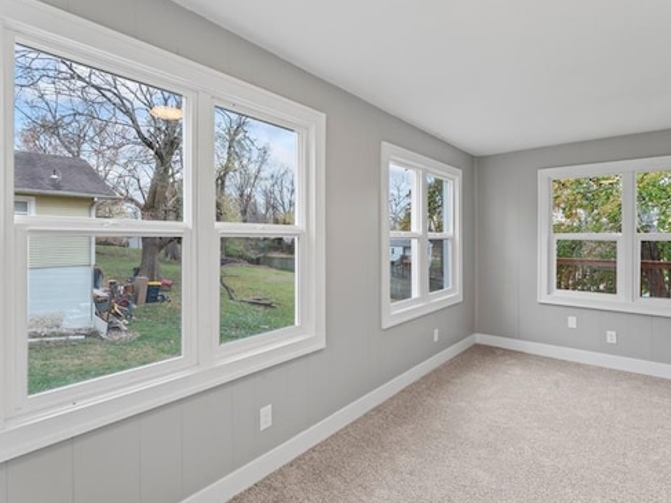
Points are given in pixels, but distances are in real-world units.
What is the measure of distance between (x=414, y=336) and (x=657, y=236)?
100 inches

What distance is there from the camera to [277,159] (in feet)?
7.83

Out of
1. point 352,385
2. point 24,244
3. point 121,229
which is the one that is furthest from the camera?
point 352,385

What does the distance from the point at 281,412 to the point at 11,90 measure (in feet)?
6.27

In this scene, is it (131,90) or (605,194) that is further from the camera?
(605,194)

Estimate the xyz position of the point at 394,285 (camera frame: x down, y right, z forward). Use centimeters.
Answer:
(30, 53, 348)

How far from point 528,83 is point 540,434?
7.72 ft

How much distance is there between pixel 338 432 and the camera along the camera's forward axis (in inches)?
106

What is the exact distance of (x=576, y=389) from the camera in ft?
11.0

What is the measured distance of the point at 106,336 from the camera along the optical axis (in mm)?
1662

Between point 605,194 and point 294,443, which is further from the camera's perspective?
point 605,194

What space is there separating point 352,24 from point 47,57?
1.28 m

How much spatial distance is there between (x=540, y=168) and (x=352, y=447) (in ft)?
11.7

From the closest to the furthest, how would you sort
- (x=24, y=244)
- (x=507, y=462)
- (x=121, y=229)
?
1. (x=24, y=244)
2. (x=121, y=229)
3. (x=507, y=462)

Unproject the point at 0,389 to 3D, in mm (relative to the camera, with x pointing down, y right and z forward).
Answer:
(443, -1076, 1316)

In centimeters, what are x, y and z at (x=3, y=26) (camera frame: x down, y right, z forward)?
(-73, -108, 131)

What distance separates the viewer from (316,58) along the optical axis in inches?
90.2

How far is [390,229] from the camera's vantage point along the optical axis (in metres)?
3.39

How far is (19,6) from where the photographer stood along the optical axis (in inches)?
52.4

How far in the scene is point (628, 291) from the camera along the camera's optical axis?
12.6 feet

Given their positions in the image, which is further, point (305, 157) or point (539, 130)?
point (539, 130)

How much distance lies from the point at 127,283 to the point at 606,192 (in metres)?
4.40

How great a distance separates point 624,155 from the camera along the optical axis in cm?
380
